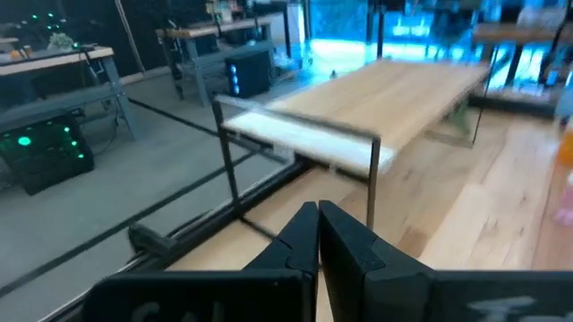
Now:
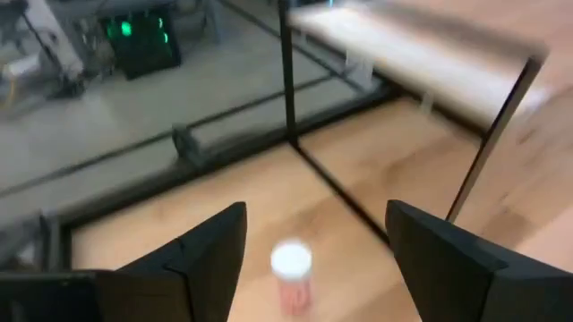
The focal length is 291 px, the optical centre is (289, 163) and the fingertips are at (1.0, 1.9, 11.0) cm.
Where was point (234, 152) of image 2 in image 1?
[192, 234]
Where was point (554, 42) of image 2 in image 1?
[390, 123]
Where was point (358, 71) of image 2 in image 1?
[283, 153]
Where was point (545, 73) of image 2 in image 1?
[390, 139]
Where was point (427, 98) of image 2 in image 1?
[332, 166]
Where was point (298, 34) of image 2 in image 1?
[233, 134]
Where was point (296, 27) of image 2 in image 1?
[232, 130]
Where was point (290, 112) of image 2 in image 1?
[235, 191]
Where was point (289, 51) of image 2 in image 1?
[228, 147]
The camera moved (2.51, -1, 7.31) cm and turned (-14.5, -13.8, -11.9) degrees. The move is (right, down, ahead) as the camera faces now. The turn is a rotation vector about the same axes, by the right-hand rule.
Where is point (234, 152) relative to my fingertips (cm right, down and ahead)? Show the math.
In image 1: (192, 234)
Lens distortion: small
Corrected for the turn = (192, 234) rotated by (14.5, 13.8, 11.9) degrees = (262, 145)
Disparity in x = 262 - 234 = 28 px
Pixels from centre = 262 - 289 = -27 px
Depth = (focal length * move right - pixels from centre * move ahead) / disparity = (291 * 2.51 - (-27) * 7.31) / 28 = (730.41 - (-197.37)) / 28 = 927.78 / 28 = 33.1 cm
Right of the camera = (x - centre x) * depth / focal length = (234 - 289) * 33.1 / 291 = -6.3 cm
Down from the camera = (y - centre y) * depth / focal length = (152 - 163) * 33.1 / 291 = -1.3 cm
From the fingertips = (right, down, depth) - fingertips = (-6.3, -1.3, 33.1) - (1.0, 1.9, 11.0) = (-7.3, -3.2, 22.1) cm
Is that point where the fingertips would close? no
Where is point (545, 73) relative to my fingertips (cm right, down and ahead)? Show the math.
In image 1: (390, 139)
Lens distortion: small
Corrected for the turn = (390, 139) rotated by (14.5, 13.8, 11.9) degrees = (497, 88)
Disparity in x = 497 - 545 = -48 px
Pixels from centre = 497 - 289 = 208 px
Depth = (focal length * move right - pixels from centre * move ahead) / disparity = (291 * 2.51 - 208 * 7.31) / (-48) = (730.41 - 1520.48) / (-48) = -790.07 / (-48) = 16.5 cm
Right of the camera ≈ 14.8 cm
Down from the camera ≈ -5.2 cm
From the fingertips = (right, down, depth) - fingertips = (14.8, -5.2, 16.5) - (1.0, 1.9, 11.0) = (13.8, -7.1, 5.5) cm
Is that point where the fingertips would close? no
